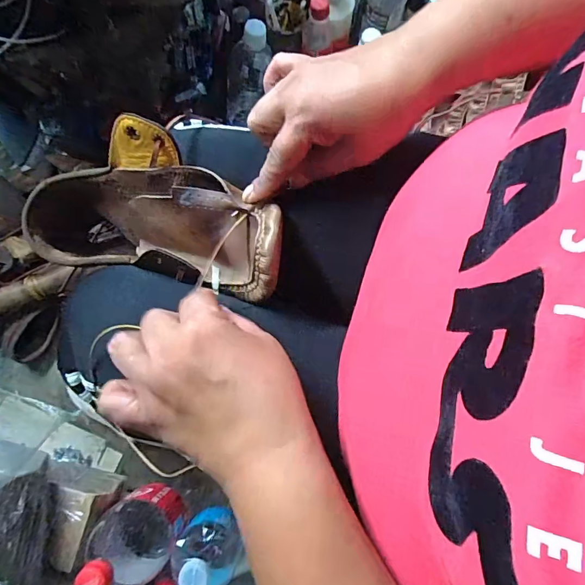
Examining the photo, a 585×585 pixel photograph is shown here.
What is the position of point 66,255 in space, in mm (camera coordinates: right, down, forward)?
(-195, -32, 367)

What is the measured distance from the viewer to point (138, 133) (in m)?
0.300

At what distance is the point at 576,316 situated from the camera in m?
0.125

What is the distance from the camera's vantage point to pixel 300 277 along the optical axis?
33.4 cm

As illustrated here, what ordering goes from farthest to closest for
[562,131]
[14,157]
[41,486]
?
1. [14,157]
2. [41,486]
3. [562,131]

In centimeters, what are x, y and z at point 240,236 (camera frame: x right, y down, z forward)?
(-4.0, -4.3, 32.4)

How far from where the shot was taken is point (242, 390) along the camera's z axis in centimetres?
22.1

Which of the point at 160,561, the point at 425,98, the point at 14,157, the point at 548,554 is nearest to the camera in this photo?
the point at 548,554

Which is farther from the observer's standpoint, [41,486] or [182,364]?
[41,486]

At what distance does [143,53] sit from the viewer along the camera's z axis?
71.2cm

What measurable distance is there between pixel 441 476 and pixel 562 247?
0.304ft

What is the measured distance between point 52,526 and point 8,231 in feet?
1.544

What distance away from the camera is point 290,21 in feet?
2.322

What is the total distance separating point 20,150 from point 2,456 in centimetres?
58.6

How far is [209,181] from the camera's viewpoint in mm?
313

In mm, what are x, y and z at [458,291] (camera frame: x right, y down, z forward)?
(72, 0, 183)

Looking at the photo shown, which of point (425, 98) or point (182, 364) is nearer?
point (182, 364)

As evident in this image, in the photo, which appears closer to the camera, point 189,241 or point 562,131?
point 562,131

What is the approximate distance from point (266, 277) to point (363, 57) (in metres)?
0.154

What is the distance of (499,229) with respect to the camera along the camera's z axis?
170 mm

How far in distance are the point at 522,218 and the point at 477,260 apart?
2.8 centimetres

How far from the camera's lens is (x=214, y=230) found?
325 mm

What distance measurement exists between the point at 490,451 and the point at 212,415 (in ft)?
0.438
